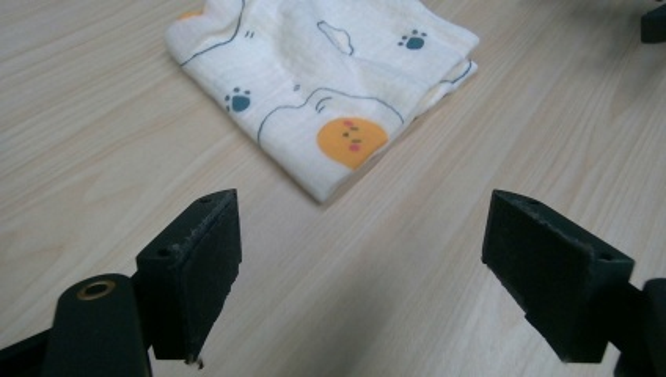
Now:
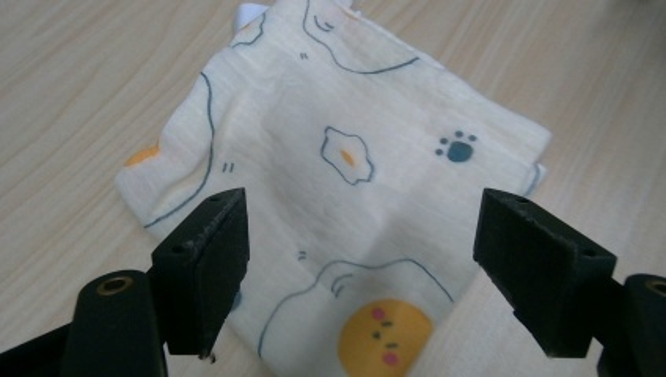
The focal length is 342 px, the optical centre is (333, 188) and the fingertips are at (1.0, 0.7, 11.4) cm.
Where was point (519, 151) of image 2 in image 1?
[456, 45]
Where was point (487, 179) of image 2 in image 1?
[433, 59]
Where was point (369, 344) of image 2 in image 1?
[340, 139]
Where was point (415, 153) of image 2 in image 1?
[384, 43]
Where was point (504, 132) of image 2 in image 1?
[447, 34]
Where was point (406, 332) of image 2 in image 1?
[367, 135]
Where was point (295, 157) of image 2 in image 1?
[299, 26]
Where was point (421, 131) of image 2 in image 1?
[389, 31]
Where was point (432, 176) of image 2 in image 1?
[395, 56]
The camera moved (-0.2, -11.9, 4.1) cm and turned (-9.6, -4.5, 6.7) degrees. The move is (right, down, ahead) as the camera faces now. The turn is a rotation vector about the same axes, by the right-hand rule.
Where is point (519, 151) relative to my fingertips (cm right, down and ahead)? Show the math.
In image 1: (456, 45)
Lens distortion: small
Corrected for the turn = (456, 45) rotated by (9.6, 4.5, -6.7) degrees = (477, -52)
Shift in y = -52 - 151 = -203 px
Pixels from centre = -52 - 188 = -240 px
Depth = (focal length * move down - pixels from centre * move ahead) / shift = (342 * (-11.9) - (-240) * 4.1) / (-203) = (-4069.8 - (-984)) / (-203) = -3085.8 / (-203) = 15.2 cm
Right of the camera = (x - centre x) * depth / focal length = (519 - 333) * 15.2 / 342 = 8.3 cm
Down from the camera = (y - centre y) * depth / focal length = (151 - 188) * 15.2 / 342 = -1.6 cm
From the fingertips = (right, down, depth) - fingertips = (8.3, -1.6, 15.2) - (1.0, 0.7, 11.4) = (7.3, -2.3, 3.8) cm
Between the fingers? no
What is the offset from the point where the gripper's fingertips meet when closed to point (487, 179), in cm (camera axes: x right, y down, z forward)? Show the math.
In image 1: (433, 59)
Lens distortion: small
Corrected for the turn = (433, 59) rotated by (9.6, 4.5, -6.7) degrees = (452, -30)
Shift in y = -30 - 179 = -209 px
Pixels from centre = -30 - 188 = -218 px
Depth = (focal length * move down - pixels from centre * move ahead) / shift = (342 * (-11.9) - (-218) * 4.1) / (-209) = (-4069.8 - (-893.8)) / (-209) = -3176 / (-209) = 15.2 cm
Right of the camera = (x - centre x) * depth / focal length = (487 - 333) * 15.2 / 342 = 6.8 cm
Down from the camera = (y - centre y) * depth / focal length = (179 - 188) * 15.2 / 342 = -0.4 cm
From the fingertips = (right, down, depth) - fingertips = (6.8, -0.4, 15.2) - (1.0, 0.7, 11.4) = (5.8, -1.1, 3.8) cm
Between the fingers? no
